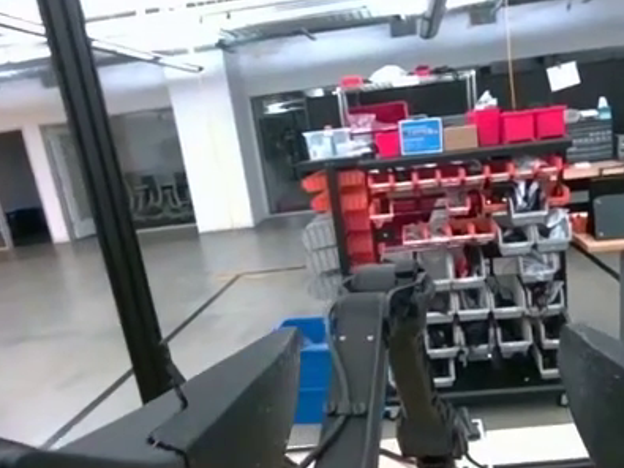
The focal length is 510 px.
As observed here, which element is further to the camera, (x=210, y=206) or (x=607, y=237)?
(x=210, y=206)

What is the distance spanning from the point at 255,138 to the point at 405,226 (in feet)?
12.869

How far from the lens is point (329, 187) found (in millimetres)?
2599

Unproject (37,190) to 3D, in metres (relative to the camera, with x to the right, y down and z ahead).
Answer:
(-2.873, -0.449, 5.835)

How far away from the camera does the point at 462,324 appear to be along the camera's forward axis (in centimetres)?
225.7

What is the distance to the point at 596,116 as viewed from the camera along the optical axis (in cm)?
411.9

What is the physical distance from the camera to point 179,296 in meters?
4.588

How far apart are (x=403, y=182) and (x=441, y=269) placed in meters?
0.424

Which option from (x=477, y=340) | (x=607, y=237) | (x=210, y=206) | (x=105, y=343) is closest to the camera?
(x=607, y=237)

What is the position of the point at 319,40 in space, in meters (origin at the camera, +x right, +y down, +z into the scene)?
(0.108, -2.051, 5.559)

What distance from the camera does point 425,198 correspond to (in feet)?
7.468

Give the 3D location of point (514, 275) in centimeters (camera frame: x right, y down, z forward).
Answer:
(90.8, 18.7, 219.3)

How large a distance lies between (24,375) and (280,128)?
3.511 meters

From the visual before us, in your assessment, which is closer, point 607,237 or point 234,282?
point 607,237

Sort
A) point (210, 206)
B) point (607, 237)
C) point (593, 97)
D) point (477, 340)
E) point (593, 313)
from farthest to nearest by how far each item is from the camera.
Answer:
point (210, 206), point (593, 97), point (593, 313), point (477, 340), point (607, 237)

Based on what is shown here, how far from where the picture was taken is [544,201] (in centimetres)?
206.7

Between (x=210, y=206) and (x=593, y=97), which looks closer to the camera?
(x=593, y=97)

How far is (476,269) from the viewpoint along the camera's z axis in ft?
7.269

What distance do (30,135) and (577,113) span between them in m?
5.354

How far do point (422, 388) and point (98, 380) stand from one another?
10.225ft

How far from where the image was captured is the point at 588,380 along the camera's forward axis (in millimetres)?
86

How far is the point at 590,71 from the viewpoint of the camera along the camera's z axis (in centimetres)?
428.8

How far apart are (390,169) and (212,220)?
408.7 cm
